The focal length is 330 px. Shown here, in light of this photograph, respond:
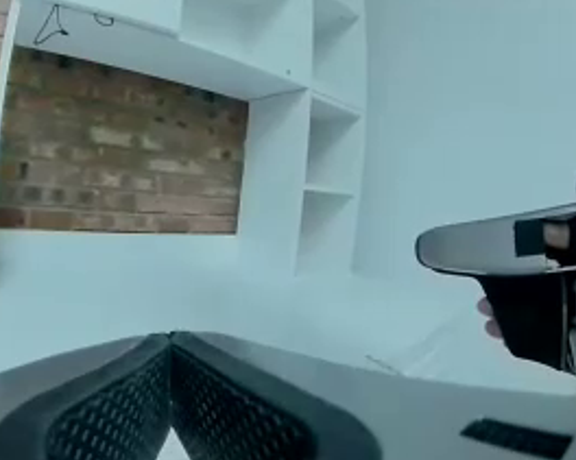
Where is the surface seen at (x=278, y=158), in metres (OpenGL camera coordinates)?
(-0.021, 0.192, -0.895)

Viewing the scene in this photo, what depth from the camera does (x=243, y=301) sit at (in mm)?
672

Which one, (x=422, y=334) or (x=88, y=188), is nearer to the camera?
(x=422, y=334)

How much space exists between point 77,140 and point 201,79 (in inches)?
14.00

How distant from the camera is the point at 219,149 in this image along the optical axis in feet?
3.274

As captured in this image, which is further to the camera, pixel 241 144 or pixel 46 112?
pixel 241 144

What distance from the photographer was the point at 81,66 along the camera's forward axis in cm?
62.3

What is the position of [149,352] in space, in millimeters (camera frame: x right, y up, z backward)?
(-40, -40, -95)

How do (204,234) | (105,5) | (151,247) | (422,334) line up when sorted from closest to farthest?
1. (105,5)
2. (422,334)
3. (151,247)
4. (204,234)

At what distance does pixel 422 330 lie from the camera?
66.8 centimetres

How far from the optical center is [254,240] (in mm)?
957

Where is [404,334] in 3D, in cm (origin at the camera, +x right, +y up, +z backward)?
(21.8, -19.0, -63.3)

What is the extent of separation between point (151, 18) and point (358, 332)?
2.174ft

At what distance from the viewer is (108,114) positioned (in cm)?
70.3

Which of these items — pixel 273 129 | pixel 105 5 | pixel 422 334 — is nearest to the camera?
pixel 105 5

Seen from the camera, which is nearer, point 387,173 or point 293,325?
point 293,325

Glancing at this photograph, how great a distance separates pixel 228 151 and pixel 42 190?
583mm

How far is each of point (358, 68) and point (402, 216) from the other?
1.880ft

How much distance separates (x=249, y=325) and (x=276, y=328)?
44 millimetres

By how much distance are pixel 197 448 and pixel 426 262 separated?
0.173m

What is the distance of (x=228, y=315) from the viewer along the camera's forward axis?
1.926ft

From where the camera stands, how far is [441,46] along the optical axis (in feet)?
3.826

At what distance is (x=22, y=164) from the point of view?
56.8 cm
